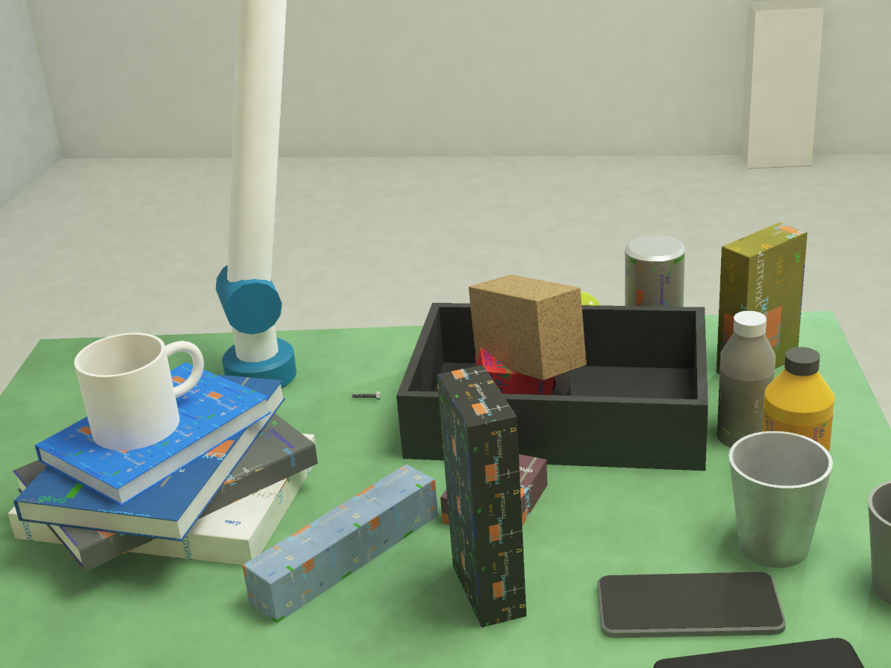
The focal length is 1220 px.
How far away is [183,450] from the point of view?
1.107m

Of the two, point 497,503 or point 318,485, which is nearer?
point 497,503

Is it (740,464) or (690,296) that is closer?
(740,464)

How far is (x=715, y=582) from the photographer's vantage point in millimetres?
1026

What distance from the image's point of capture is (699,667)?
940mm

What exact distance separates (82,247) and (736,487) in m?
3.400

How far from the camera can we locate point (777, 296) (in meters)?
1.291

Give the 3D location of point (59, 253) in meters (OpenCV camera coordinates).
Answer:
(-1.283, -0.267, 4.044)

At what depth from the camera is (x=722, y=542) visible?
108.4cm

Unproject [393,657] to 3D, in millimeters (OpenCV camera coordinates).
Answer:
(-42, 262, 984)

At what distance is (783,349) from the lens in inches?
52.49

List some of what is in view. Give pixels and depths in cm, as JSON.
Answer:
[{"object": "cup", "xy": [778, 509], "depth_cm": 100.9}, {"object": "bolt", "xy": [367, 395], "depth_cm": 133.8}]

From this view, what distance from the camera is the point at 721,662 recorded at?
0.944 meters

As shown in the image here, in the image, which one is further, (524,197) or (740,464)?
(524,197)

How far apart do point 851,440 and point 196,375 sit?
0.645m

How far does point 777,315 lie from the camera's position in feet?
4.278

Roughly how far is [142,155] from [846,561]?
417.3 centimetres

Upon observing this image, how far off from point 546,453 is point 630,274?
261 millimetres
